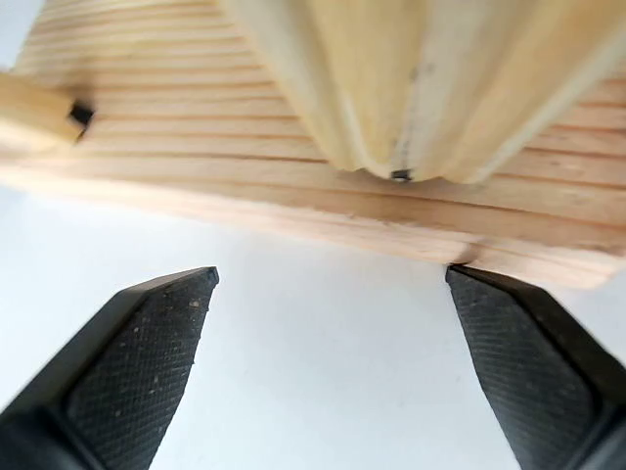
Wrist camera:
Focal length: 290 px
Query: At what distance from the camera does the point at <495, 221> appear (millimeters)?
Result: 75 mm
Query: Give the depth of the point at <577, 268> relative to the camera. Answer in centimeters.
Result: 7.9 cm
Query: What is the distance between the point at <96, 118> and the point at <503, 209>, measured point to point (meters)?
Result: 0.165 m
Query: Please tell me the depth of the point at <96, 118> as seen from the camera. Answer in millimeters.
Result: 133 mm
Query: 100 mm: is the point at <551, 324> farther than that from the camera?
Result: No
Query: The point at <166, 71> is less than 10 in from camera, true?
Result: Yes
